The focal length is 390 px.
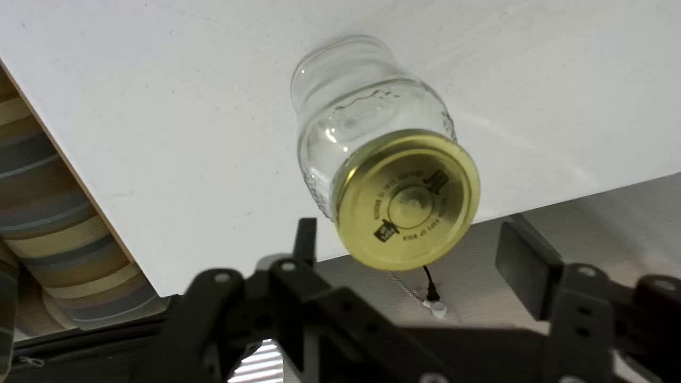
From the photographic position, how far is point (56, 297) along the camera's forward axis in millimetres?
453

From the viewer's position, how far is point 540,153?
1.250ft

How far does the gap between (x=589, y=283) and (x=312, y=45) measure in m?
0.249

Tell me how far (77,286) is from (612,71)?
22.90 inches

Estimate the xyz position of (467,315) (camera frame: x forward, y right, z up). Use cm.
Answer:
(72.1, 23.5, -22.5)

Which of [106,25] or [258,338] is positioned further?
[106,25]

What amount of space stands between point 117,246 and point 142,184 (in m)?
0.130

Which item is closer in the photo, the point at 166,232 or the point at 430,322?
the point at 166,232

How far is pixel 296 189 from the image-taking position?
36.5cm

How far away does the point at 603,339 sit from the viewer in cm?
8.4

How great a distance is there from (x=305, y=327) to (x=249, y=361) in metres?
0.817

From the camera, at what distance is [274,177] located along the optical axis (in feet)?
1.163

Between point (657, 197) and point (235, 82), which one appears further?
point (657, 197)

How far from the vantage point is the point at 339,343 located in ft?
0.279

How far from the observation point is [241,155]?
338 mm

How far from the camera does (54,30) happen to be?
10.56 inches

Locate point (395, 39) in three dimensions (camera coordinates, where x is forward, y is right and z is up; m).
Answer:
(0.303, 0.042, 0.120)

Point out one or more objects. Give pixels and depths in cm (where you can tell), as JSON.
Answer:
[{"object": "jar", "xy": [367, 107], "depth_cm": 18.3}, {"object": "lid", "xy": [409, 204]}]
